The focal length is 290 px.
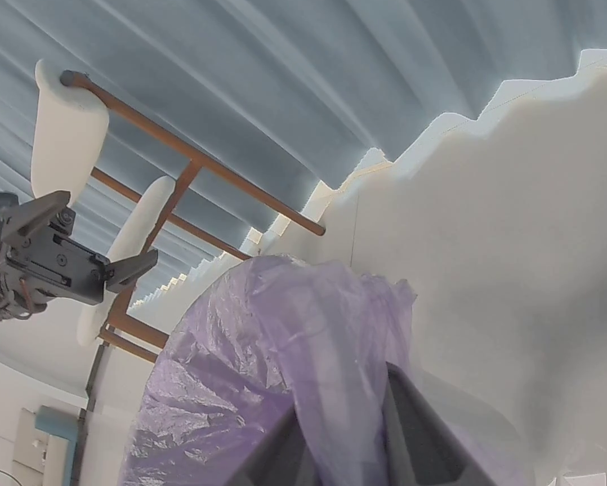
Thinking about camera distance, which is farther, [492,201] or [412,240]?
[412,240]

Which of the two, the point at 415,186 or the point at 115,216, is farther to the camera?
the point at 115,216

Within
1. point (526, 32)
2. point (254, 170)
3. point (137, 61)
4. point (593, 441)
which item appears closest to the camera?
point (593, 441)

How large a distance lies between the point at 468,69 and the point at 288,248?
71.1 cm

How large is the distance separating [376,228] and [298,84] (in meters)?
0.400

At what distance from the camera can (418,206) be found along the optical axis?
0.602 metres

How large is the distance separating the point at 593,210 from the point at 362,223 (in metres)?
0.506

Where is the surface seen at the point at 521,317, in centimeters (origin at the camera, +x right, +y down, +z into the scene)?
(30.6, 11.3, 34.0)

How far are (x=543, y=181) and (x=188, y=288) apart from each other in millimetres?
1574

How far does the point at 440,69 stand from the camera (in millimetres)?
472

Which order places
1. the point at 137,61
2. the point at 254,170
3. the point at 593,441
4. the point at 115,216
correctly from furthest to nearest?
the point at 115,216 > the point at 254,170 > the point at 137,61 > the point at 593,441

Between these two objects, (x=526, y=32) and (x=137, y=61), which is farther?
(x=137, y=61)

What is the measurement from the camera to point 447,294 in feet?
1.489

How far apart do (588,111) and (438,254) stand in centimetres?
41.4

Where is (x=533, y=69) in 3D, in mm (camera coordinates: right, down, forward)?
(463, -363, 422)

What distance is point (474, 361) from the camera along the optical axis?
14.49 inches

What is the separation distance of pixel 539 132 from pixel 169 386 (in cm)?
67.0

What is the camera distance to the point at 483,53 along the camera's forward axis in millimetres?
462

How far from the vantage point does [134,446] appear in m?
0.152

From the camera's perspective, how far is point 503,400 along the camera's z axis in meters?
0.309

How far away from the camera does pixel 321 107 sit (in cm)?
69.4

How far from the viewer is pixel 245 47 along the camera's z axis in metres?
0.580

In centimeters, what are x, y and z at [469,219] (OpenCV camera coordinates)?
(30.7, -4.2, 48.3)
